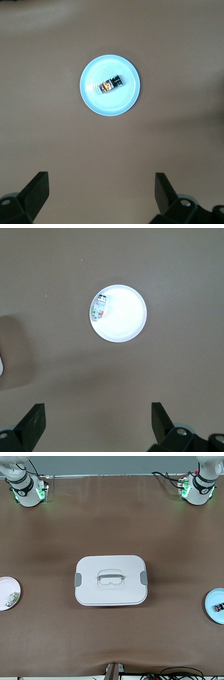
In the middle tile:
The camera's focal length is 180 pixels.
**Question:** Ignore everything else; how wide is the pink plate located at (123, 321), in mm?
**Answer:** 185mm

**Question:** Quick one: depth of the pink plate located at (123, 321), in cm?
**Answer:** 60.2cm

